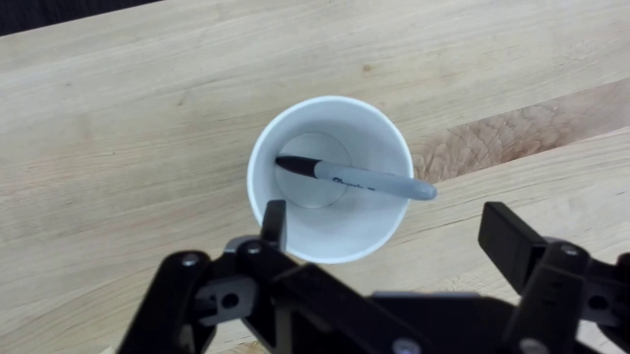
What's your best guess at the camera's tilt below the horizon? 82°.
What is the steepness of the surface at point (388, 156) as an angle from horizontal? 83°.
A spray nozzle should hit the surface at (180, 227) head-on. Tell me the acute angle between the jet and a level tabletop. 90°.
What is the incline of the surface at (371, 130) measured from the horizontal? 84°.
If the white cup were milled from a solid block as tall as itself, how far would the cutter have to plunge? 0.106 metres.
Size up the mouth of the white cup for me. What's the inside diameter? 0.082 metres.
